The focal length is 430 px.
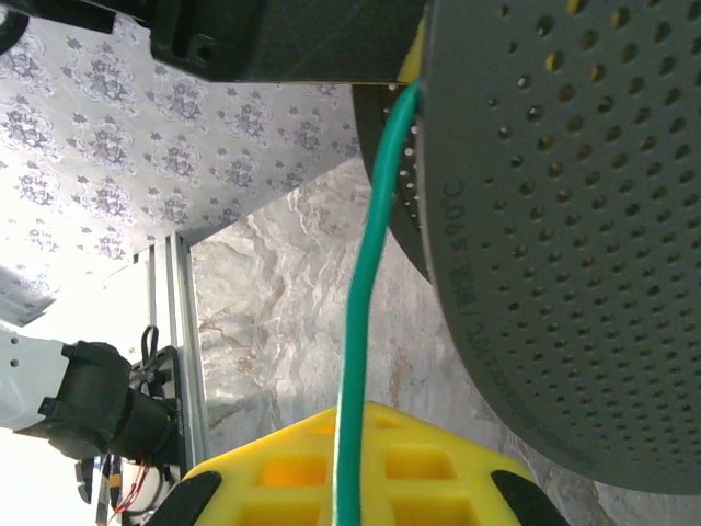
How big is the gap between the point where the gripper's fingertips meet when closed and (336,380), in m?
0.340

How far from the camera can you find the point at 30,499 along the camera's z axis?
48.1cm

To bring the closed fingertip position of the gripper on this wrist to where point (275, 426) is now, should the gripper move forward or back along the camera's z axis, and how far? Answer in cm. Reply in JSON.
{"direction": "forward", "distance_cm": 32.6}

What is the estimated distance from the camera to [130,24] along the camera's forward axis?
18.34 inches

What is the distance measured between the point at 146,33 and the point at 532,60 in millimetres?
527

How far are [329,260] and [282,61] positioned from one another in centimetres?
43.0

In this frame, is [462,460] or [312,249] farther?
[312,249]

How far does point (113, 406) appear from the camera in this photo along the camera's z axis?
375 mm

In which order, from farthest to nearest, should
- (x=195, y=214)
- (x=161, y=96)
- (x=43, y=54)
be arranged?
1. (x=195, y=214)
2. (x=161, y=96)
3. (x=43, y=54)

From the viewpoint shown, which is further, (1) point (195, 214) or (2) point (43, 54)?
(1) point (195, 214)

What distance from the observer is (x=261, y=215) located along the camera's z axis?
2.016ft

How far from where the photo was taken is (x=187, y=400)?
47.8cm

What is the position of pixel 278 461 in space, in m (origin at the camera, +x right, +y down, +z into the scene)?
(-0.012, 0.034, 0.072)

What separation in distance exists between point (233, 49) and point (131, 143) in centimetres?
54.5

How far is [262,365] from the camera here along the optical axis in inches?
18.38

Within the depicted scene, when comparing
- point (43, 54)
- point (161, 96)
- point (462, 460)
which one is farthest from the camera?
point (161, 96)

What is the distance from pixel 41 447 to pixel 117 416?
0.797ft

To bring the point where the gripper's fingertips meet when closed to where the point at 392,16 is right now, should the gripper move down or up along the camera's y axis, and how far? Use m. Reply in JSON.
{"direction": "up", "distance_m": 0.086}

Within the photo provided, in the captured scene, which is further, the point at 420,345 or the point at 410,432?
the point at 420,345

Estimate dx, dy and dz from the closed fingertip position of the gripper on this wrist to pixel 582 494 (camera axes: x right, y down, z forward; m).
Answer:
(0.163, 0.130, 0.209)

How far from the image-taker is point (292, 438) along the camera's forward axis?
75 millimetres

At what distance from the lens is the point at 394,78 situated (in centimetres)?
9.4

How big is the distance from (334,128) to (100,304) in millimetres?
440

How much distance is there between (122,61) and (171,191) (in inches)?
7.24

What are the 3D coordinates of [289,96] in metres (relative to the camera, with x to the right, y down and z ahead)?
(-0.085, -0.227, 0.583)

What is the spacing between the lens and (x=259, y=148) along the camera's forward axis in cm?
62.1

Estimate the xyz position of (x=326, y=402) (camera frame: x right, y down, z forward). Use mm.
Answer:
(-24, 135, 415)
